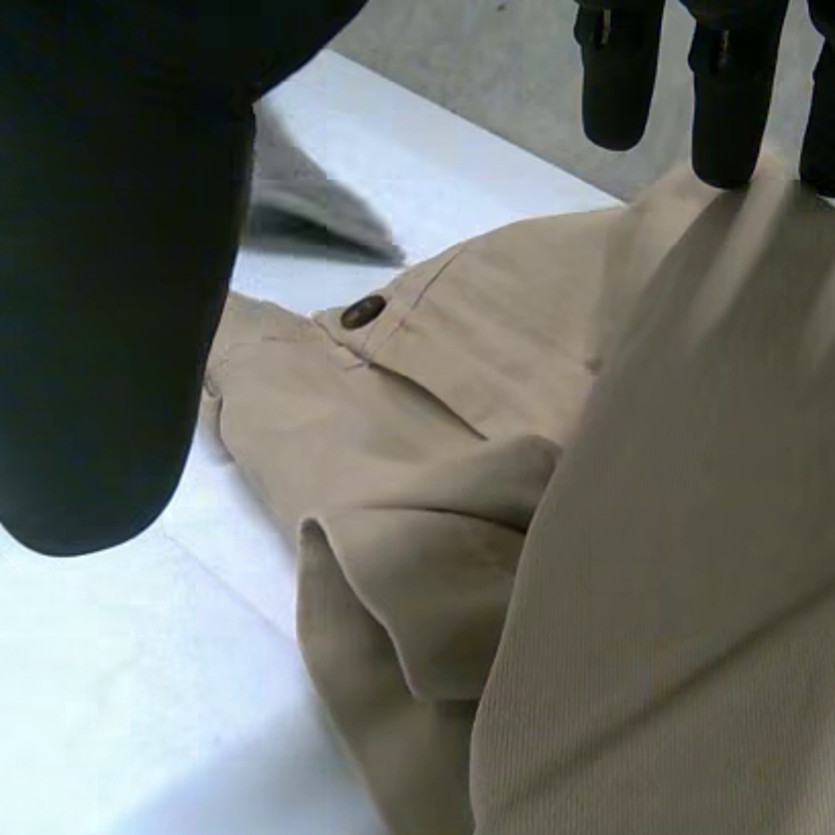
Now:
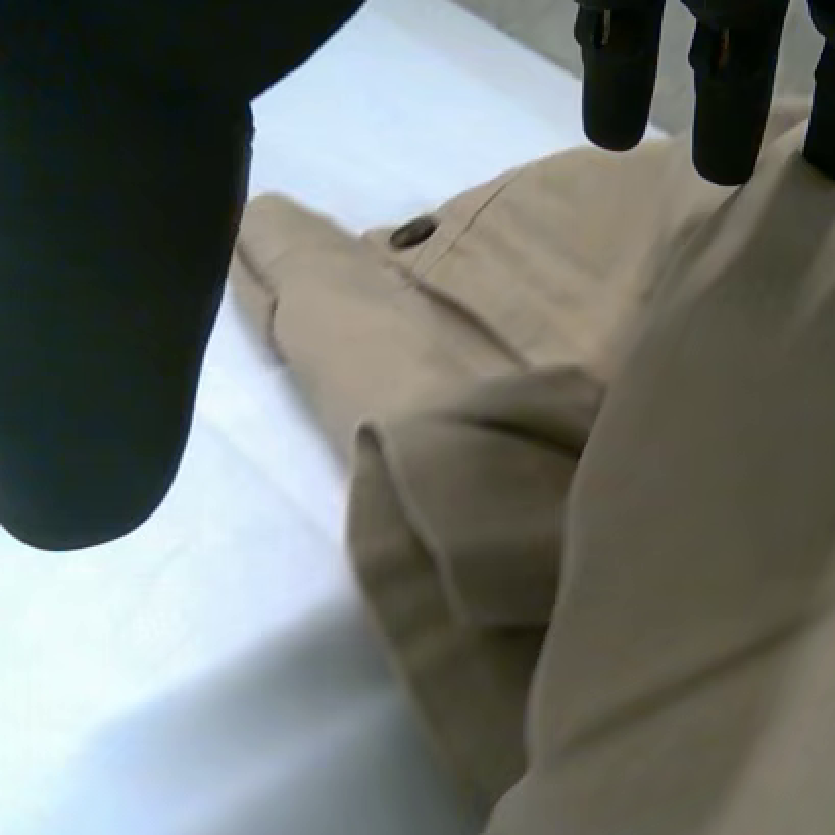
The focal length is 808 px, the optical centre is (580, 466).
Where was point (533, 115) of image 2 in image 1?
[480, 189]
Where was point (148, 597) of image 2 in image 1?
[100, 710]
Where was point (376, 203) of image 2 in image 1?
[326, 286]
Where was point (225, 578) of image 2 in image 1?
[180, 684]
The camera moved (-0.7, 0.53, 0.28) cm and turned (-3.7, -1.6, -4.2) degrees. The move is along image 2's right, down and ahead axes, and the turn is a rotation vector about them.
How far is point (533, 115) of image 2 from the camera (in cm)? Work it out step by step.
Match in image 1: (480, 189)
Lens distortion: small
With the camera's turn undone = (480, 189) rotated by (3.7, 1.6, 4.2) degrees = (524, 124)
Disparity in x = 524 − 533 = -9 px, too small to triangulate
Depth ≈ 57.7 cm
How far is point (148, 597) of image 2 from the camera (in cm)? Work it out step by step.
Match in image 1: (100, 710)
Lens distortion: small
With the camera's turn undone = (100, 710) rotated by (3.7, 1.6, 4.2) degrees = (123, 617)
Disparity in x = 123 − 148 = -25 px
Pixels from centre = 123 − 580 = -457 px
Depth = (focal length × move right − pixels from centre × move ahead) / disparity = (808 × (-0.7) − (-457) × 0.28) / (-25) = (-565.6 − (-127.96)) / (-25) = -437.64 / (-25) = 17.5 cm
